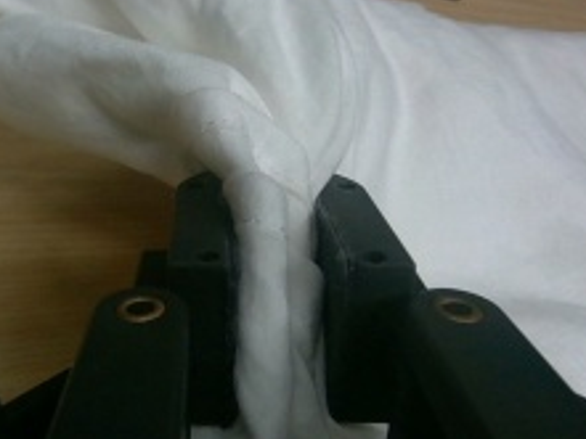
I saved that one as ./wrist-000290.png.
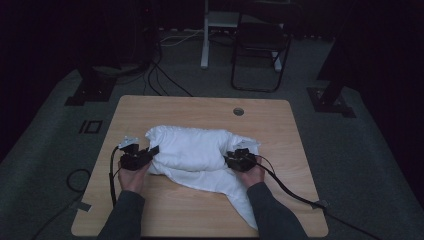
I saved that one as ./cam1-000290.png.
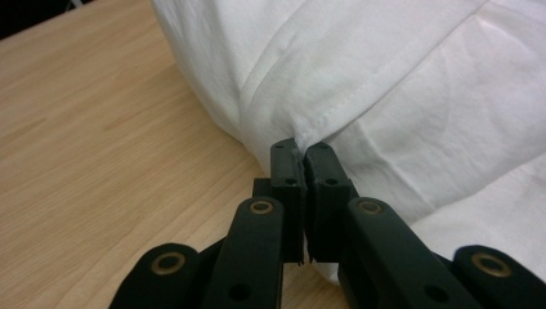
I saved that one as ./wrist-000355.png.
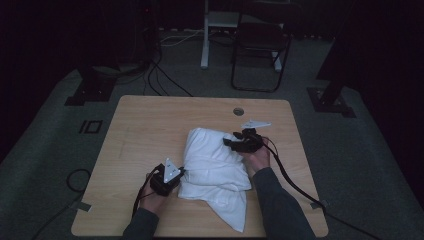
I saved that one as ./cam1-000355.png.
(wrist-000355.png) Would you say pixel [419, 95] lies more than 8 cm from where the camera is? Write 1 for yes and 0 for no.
1
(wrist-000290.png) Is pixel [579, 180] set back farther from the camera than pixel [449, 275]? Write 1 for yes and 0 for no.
1
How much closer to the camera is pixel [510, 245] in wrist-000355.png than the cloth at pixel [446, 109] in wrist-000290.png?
9.8 cm
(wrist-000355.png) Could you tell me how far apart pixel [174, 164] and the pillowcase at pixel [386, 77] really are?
Approx. 13.6 cm
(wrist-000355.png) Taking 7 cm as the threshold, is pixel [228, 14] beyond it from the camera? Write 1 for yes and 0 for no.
1
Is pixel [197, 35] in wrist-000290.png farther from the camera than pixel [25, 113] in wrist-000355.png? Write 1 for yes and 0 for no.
0
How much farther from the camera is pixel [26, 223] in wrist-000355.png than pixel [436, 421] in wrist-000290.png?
10.3 cm
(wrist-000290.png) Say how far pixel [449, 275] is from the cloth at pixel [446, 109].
Approx. 6.3 cm
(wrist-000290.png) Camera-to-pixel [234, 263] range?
Approx. 8.5 cm
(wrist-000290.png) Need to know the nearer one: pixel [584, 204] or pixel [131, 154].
Pixel [131, 154]
